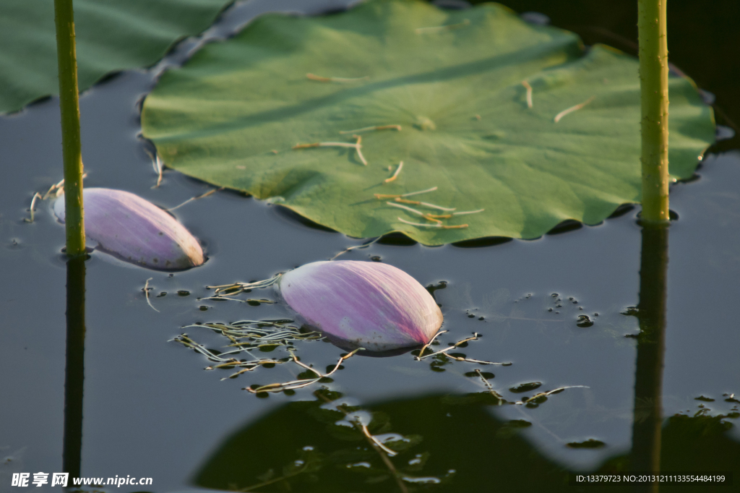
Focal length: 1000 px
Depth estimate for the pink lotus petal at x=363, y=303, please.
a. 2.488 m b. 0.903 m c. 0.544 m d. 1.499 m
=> c
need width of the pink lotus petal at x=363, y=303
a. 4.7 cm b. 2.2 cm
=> a
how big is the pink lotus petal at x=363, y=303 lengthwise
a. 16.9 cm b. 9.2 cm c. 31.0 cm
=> b
